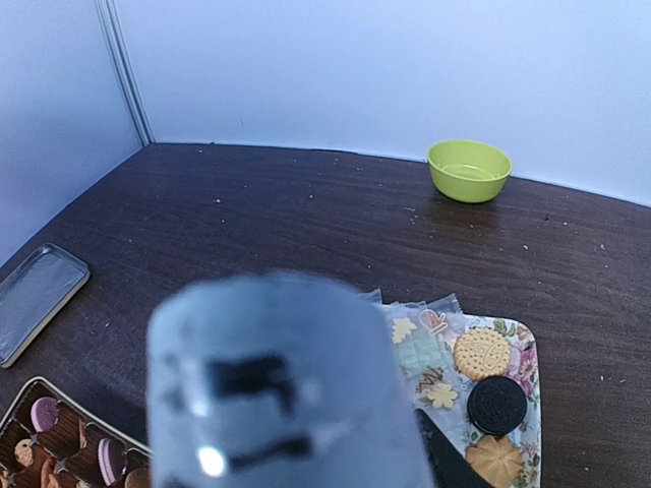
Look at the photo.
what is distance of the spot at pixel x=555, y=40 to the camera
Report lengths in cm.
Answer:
roughly 34.0 centimetres
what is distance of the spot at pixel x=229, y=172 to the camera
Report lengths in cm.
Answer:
roughly 55.1 centimetres
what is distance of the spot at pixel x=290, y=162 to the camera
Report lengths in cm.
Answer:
roughly 55.2 centimetres
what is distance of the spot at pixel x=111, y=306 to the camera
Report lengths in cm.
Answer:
roughly 34.0 centimetres
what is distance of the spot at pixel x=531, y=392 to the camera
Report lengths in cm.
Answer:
roughly 21.5 centimetres
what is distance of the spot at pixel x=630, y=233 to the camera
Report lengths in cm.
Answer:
roughly 34.6 centimetres
